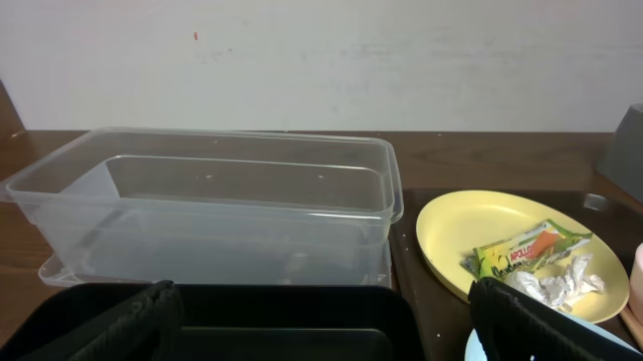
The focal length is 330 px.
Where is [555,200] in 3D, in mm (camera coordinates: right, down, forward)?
(298, 24, 417)

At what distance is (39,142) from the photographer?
1.858 ft

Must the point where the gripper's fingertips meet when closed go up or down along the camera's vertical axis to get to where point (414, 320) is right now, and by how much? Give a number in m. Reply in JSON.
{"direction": "down", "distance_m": 0.065}

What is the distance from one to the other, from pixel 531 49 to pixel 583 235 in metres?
0.364

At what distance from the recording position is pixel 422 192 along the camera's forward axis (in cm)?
43.4

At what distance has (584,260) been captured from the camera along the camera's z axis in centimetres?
28.4

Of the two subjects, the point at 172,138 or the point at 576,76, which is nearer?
the point at 172,138

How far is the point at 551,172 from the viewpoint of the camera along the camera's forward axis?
0.486 metres

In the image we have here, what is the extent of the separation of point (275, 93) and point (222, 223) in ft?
1.237

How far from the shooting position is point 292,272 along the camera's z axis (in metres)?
0.273

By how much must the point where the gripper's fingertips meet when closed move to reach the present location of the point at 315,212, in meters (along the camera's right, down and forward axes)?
(-0.005, -0.012, 0.131)

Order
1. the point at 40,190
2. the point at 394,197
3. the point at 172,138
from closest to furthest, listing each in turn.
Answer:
the point at 394,197, the point at 40,190, the point at 172,138

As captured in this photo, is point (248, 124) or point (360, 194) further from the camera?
point (248, 124)

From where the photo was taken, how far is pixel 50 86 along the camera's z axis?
1.877ft

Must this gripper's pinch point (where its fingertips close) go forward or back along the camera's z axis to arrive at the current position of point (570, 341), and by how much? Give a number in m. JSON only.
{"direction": "back", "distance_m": 0.035}

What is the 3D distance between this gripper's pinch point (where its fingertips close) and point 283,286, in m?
0.164

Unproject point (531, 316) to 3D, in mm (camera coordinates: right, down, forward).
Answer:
(45, 29, 70)

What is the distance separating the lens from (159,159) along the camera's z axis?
0.371 meters

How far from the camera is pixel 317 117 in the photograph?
60.5 cm

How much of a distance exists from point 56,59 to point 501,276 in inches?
28.77

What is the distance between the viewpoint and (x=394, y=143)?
1.870ft

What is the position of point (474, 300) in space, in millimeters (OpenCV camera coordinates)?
(45, 35, 96)

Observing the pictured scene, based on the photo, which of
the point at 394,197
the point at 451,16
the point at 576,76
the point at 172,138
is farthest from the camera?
the point at 576,76

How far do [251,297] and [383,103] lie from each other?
17.37 inches

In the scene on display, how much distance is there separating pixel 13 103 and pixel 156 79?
27.5 centimetres

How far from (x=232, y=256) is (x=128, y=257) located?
0.103 m

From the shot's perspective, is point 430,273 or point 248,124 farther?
point 248,124
